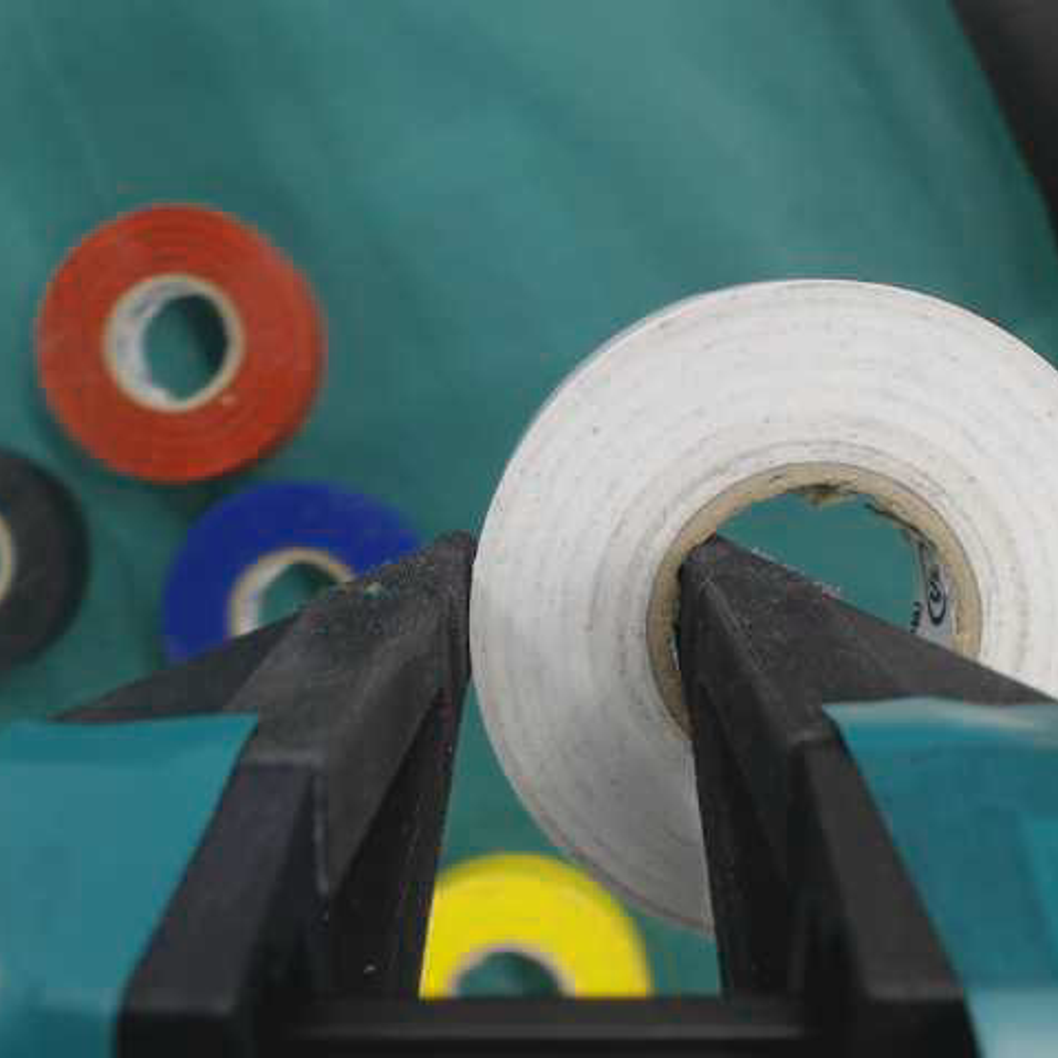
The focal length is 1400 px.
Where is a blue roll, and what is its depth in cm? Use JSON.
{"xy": [274, 527], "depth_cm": 38.1}
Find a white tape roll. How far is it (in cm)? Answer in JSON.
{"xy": [743, 395], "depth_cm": 14.4}
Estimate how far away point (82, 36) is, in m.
0.40
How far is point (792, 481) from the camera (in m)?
0.14
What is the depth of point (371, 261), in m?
0.40
